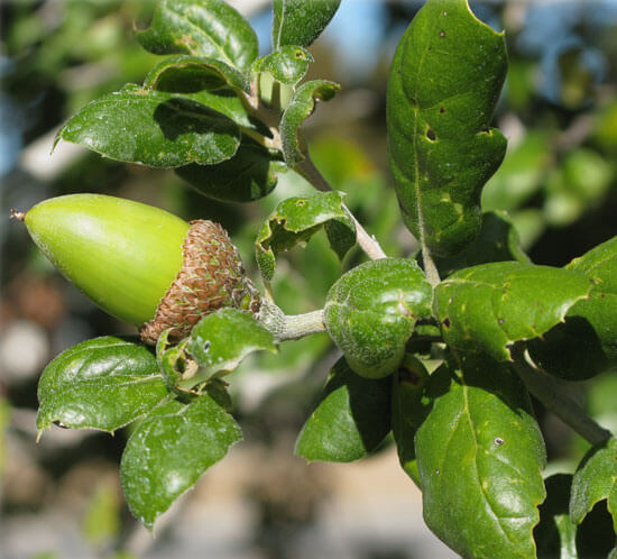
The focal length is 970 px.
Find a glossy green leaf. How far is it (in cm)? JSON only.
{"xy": [153, 130], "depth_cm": 11.3}
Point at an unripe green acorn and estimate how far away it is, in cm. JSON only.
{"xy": [140, 262], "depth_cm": 11.1}
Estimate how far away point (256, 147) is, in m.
0.124
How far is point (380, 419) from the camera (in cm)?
11.6
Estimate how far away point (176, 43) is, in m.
0.126
